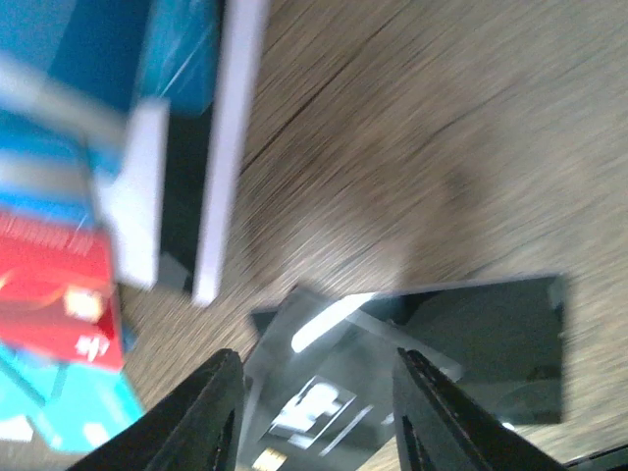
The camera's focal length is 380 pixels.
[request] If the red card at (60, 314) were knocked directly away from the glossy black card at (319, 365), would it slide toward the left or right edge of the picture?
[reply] left
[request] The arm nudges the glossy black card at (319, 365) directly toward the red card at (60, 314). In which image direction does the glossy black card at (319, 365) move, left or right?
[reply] left
